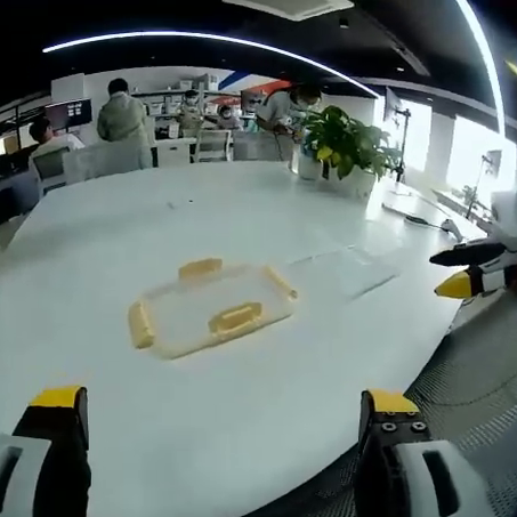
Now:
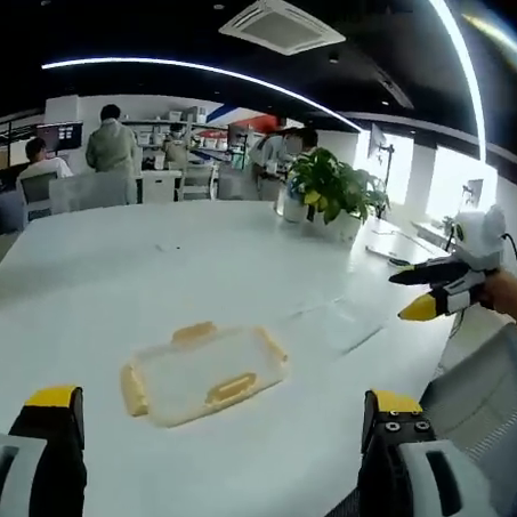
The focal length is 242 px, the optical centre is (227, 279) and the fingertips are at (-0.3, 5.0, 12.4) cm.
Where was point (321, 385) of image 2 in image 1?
[330, 323]
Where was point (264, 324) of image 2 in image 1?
[271, 263]
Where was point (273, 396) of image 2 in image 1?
[280, 331]
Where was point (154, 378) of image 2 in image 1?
[160, 315]
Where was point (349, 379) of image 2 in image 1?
[360, 323]
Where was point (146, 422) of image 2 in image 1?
[151, 354]
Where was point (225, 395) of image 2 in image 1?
[230, 324]
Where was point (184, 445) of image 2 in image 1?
[186, 376]
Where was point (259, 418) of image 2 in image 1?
[265, 350]
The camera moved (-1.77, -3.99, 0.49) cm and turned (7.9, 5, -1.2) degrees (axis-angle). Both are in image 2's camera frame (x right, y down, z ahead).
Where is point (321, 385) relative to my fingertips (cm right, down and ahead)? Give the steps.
Match in image 1: (330, 323)
Lens distortion: too large to triangulate
Depth ≈ 26.9 cm
Right of the camera ≈ 11.9 cm
Down from the camera ≈ 13.4 cm
Offset = (right, down, depth) - fingertips = (11.9, 13.4, 26.9) - (-0.3, 5.0, 12.4) = (12.2, 8.4, 14.5) cm
Between the fingers? no
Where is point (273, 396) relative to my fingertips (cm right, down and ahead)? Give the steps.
Match in image 1: (280, 331)
Lens distortion: too large to triangulate
Depth ≈ 25.2 cm
Right of the camera ≈ 5.3 cm
Down from the camera ≈ 13.5 cm
Offset = (right, down, depth) - fingertips = (5.3, 13.5, 25.2) - (-0.3, 5.0, 12.4) = (5.6, 8.5, 12.8) cm
Between the fingers? no
